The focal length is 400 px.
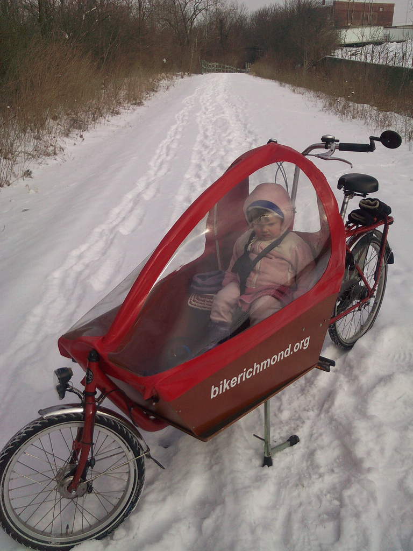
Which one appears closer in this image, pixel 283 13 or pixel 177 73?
pixel 177 73

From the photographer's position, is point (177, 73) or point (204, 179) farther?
point (177, 73)

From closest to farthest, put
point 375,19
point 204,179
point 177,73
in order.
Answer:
point 204,179 → point 177,73 → point 375,19

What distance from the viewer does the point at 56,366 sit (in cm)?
279

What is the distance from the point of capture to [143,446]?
70.3 inches

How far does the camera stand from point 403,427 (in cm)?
208

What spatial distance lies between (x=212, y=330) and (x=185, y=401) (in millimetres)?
332

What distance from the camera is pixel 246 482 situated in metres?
1.94

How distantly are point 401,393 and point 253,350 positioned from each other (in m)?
1.10

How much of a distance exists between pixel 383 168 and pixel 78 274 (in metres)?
4.88

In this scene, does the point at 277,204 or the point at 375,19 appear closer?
the point at 277,204

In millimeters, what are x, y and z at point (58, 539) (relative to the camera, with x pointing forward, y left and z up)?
(1706, 627, -1116)

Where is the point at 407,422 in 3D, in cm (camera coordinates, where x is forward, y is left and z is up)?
(210, -105, -76)

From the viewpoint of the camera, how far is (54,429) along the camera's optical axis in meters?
1.62

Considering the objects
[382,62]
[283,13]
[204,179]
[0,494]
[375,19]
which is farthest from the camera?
[375,19]

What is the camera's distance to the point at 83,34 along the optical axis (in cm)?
1174

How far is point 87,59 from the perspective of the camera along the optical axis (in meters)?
11.1

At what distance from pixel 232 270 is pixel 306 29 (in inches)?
1106

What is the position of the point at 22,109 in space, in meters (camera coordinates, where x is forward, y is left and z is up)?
(7.43, 3.38, 3.06)

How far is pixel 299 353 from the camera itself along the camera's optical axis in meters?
2.00

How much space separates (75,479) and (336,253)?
157 centimetres

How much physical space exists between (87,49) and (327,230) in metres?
12.8

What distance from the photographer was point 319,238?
2.06m
